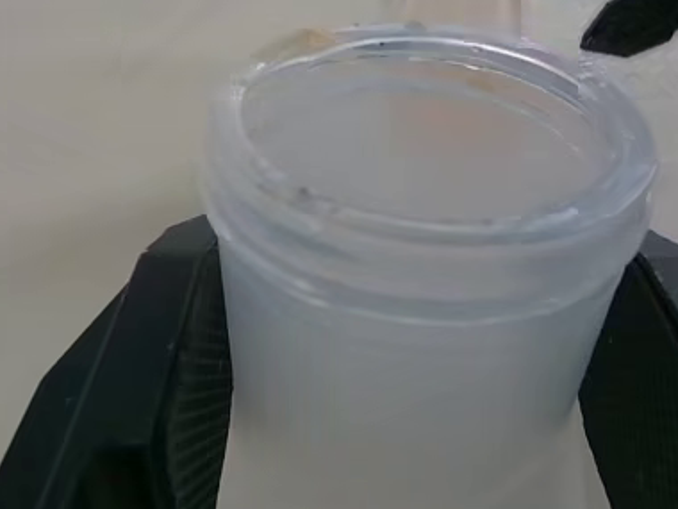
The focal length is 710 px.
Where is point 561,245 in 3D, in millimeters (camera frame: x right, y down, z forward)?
(21, -1, 65)

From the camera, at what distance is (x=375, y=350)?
0.069 meters

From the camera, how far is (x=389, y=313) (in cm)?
6.7

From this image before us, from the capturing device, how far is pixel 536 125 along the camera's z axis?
8.2cm

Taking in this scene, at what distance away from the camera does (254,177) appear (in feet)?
0.220

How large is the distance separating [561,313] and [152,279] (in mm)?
41

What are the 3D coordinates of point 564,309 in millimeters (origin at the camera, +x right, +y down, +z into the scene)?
(22, 5, 69)

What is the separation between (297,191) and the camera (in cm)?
6.6

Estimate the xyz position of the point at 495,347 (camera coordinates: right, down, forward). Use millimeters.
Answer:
(15, 9, 69)

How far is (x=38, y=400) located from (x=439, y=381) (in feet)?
0.121

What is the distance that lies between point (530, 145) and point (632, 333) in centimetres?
2.3

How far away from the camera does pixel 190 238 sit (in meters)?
0.080

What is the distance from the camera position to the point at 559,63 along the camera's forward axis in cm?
8.9

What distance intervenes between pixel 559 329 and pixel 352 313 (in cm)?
2.1

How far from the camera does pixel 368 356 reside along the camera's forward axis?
0.069 m

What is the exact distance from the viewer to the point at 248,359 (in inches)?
3.05
